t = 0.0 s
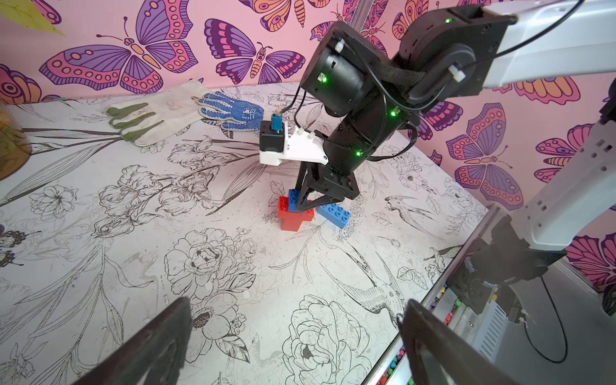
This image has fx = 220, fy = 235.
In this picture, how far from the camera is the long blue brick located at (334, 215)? 44.2 centimeters.
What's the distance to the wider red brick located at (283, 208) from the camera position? 38.0 centimeters.
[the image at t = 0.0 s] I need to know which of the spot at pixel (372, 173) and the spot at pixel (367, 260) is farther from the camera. The spot at pixel (372, 173).
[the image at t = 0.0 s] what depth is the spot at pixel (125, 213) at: 35.5 centimeters.
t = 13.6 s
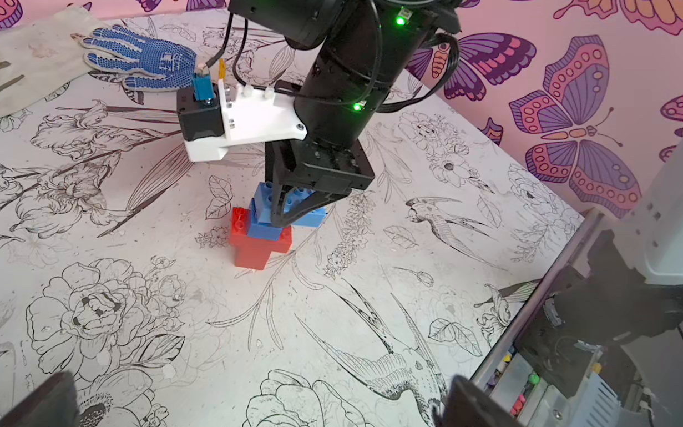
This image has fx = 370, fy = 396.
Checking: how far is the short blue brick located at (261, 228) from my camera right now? 35.5 centimeters.
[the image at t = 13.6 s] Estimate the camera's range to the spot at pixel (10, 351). 26.5 centimeters.
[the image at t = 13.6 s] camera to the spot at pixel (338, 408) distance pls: 36.9 centimeters.
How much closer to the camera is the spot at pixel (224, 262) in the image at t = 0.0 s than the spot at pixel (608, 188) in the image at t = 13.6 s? 40.5 centimeters.
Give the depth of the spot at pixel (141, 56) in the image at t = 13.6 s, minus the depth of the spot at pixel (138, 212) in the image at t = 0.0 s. 15.7 centimeters.
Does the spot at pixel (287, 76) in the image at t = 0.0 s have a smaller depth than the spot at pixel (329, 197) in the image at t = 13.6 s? No.
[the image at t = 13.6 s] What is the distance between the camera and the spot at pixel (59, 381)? 8.0 centimeters.
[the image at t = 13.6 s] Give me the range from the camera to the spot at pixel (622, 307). 47.4 centimeters.
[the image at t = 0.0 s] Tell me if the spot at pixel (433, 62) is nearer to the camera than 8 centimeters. No.
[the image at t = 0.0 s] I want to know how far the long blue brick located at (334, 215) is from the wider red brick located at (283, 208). 12.0 centimeters.
